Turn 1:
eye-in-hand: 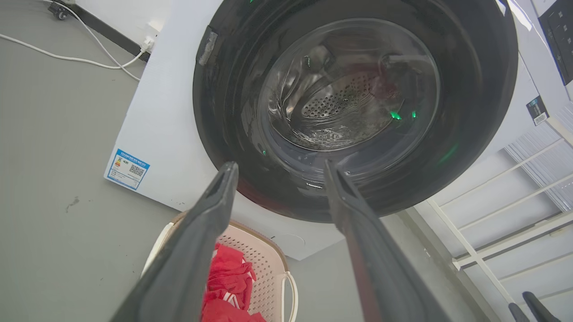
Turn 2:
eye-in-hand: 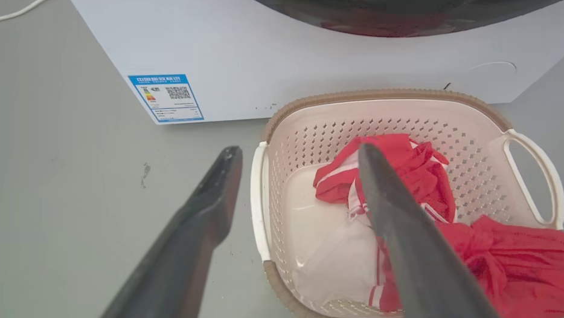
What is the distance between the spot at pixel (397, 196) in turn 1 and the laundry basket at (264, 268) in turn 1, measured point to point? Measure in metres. Approx. 0.383 metres.
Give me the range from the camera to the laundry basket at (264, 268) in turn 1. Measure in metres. Approx. 0.580 metres.
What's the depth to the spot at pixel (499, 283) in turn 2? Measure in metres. Approx. 0.255 metres.
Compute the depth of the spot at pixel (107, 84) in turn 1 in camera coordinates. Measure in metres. Approx. 0.759 metres.
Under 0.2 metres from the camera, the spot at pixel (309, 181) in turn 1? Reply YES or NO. NO.
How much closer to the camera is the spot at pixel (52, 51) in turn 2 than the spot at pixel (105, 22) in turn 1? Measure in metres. 0.251 metres.
